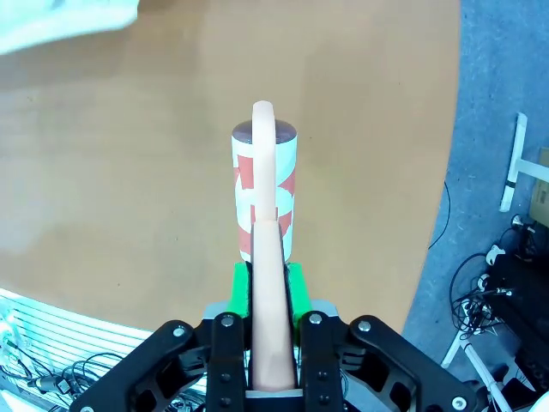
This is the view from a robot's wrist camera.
Looking through the camera, pixel (408,142) is about 366mm away.
As the crow flies, pixel (479,335) to pixel (349,246) is 1805mm.
Looking through the camera, pixel (479,335) is about 1558mm away.
The z-distance from the camera to pixel (358,264) is 416mm.
Pixel (226,279) is at a depth of 426mm.
